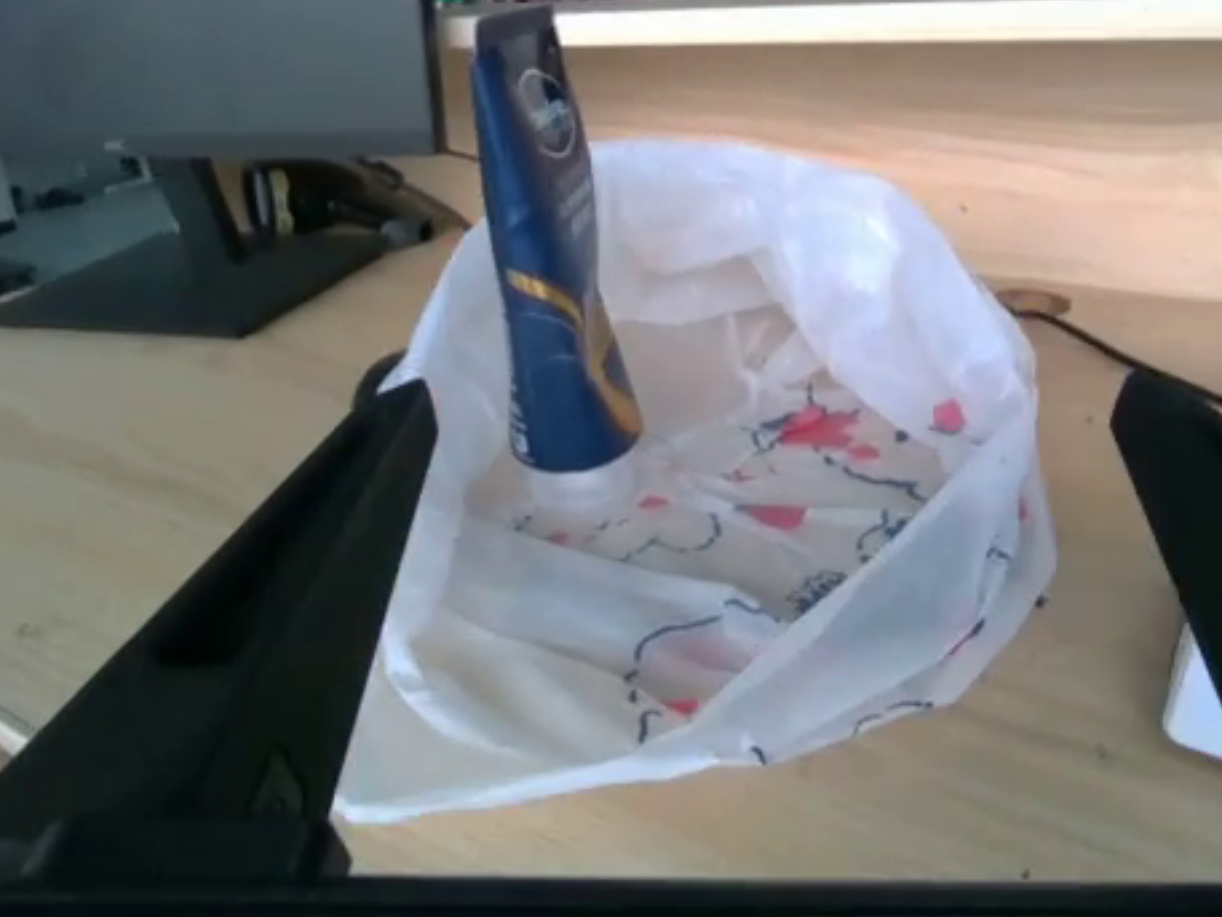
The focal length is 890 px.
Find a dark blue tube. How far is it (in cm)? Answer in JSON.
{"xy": [554, 266], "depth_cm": 32.1}
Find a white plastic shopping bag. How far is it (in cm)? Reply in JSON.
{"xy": [907, 538], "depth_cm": 29.9}
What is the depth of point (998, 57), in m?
0.51
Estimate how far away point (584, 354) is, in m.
0.34
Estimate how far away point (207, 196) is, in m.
0.66
